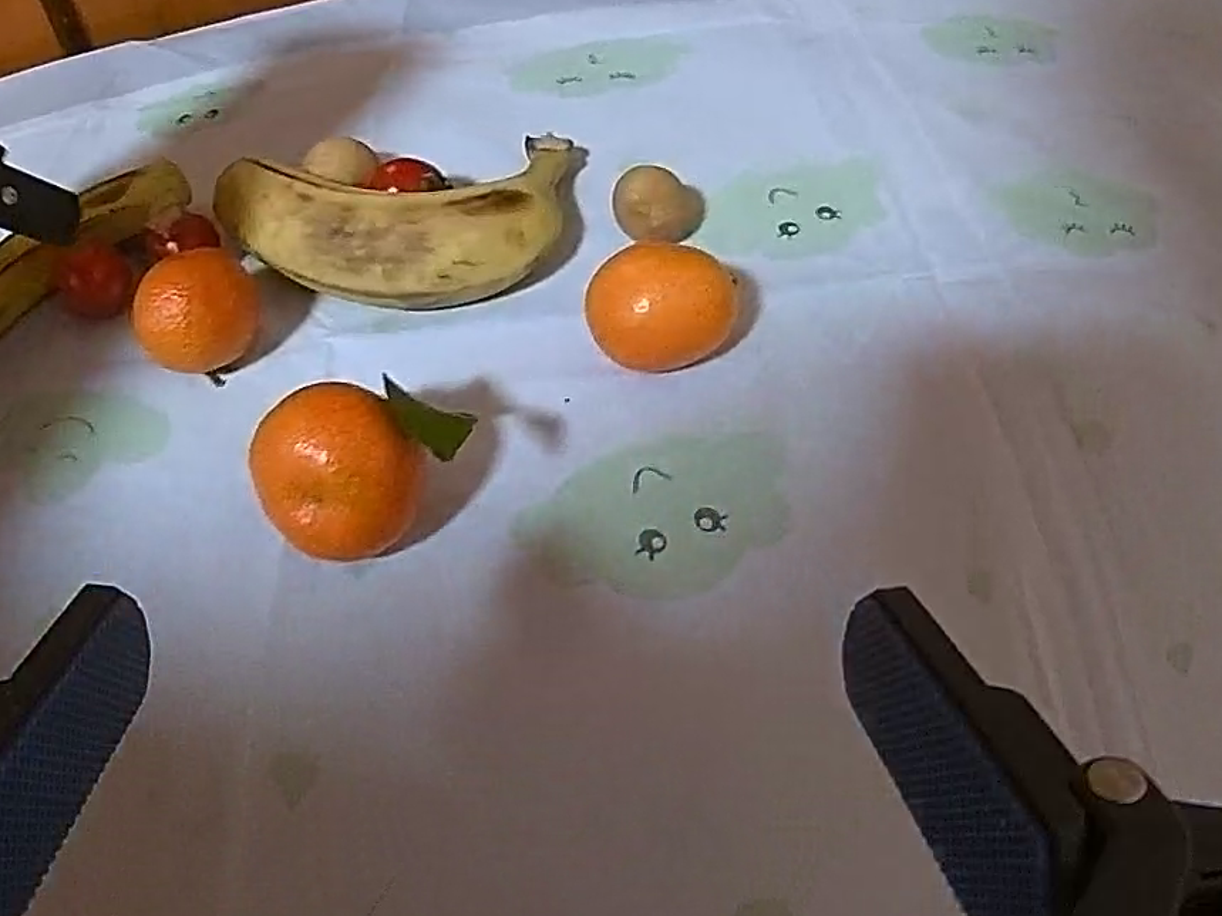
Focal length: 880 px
**quick one: in the image, would the smaller orange at (657,302) go down or up to get to the larger orange at (335,462)?
[A] down [B] up**
[A] down

**Fingers open to 6cm. Is the smaller orange at (657,302) narrow enough for them?
[A] Yes [B] No**
[A] Yes

**To place the larger orange at (335,462) at the smaller orange at (657,302), which direction across the image would it travel, left or right?
[A] left [B] right**
[B] right

